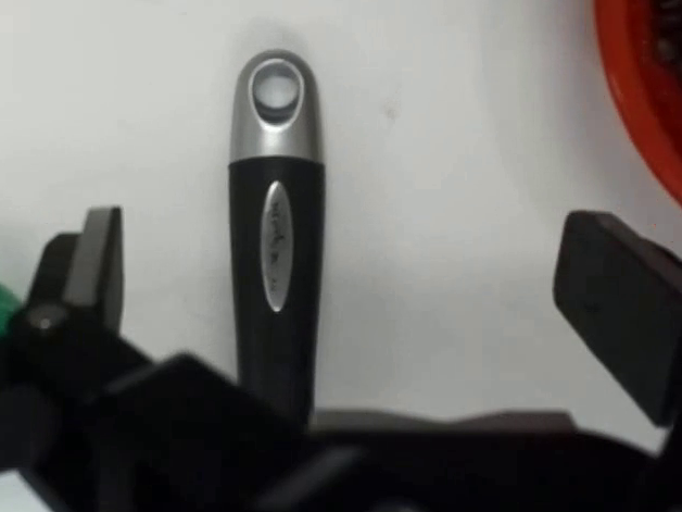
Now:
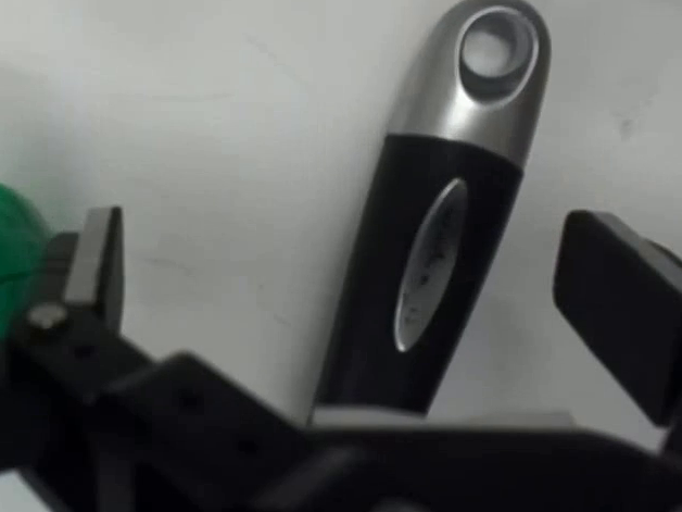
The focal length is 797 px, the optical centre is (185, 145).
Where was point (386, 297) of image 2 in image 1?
[255, 276]
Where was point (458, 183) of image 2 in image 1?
[277, 184]
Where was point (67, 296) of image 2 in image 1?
on the gripper
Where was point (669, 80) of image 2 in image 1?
[408, 74]
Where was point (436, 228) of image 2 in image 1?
[271, 219]
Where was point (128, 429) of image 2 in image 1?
on the gripper
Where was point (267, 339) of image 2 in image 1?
[201, 337]
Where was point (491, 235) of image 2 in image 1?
[310, 213]
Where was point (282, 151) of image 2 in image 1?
[168, 196]
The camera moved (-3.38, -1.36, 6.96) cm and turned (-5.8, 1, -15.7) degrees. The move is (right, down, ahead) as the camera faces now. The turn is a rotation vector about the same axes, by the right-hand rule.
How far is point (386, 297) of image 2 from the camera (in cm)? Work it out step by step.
In image 1: (255, 276)
Lens distortion: small
Corrected for the turn = (255, 276) rotated by (5.8, -1, 15.7) degrees = (214, 207)
Parallax in x = 214 - 386 = -172 px
Pixels from centre = 214 - 185 = 29 px
Depth = (focal length · move right - pixels from centre · move ahead) / parallax = (797 · (-3.38) - 29 · 6.96) / (-172) = (-2693.86 - 201.84) / (-172) = -2895.7 / (-172) = 16.8 cm
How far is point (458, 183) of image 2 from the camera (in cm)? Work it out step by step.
In image 1: (277, 184)
Lens distortion: small
Corrected for the turn = (277, 184) rotated by (5.8, -1, 15.7) degrees = (260, 126)
Parallax in x = 260 - 458 = -198 px
Pixels from centre = 260 - 185 = 75 px
Depth = (focal length · move right - pixels from centre · move ahead) / parallax = (797 · (-3.38) - 75 · 6.96) / (-198) = (-2693.86 - 522) / (-198) = -3215.86 / (-198) = 16.2 cm
